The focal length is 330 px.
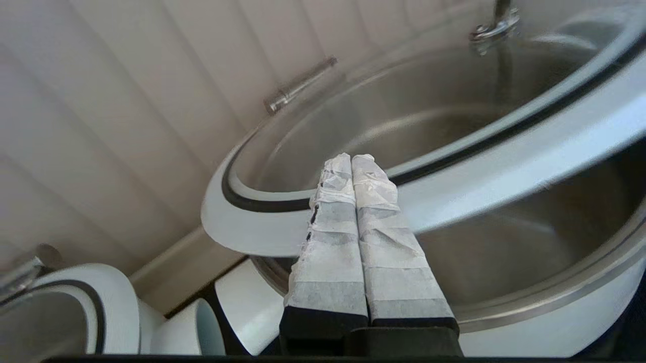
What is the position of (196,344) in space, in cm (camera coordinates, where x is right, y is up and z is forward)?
(-9.3, -11.5, 23.6)

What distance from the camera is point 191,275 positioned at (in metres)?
0.46

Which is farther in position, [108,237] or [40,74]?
[108,237]

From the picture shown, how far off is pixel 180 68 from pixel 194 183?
147mm

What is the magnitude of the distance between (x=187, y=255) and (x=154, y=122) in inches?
7.58

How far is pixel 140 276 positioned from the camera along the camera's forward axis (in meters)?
0.45

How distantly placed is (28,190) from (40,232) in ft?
0.18

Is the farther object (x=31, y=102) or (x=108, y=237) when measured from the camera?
(x=108, y=237)

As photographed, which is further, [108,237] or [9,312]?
[108,237]

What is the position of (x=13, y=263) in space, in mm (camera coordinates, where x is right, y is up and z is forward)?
(-351, -88, 366)

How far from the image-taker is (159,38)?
33.6 cm

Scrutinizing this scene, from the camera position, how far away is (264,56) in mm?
402

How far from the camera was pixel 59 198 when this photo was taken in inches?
14.11

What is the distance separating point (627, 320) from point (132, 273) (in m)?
0.53

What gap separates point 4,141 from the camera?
31.3 cm

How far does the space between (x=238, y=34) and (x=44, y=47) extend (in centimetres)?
18.2

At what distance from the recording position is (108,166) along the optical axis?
0.37m

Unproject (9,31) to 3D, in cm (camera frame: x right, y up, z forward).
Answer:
(-27.1, 13.4, 28.0)

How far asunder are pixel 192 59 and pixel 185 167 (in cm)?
13.3

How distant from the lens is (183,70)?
0.36 meters

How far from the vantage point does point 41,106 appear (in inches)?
12.36
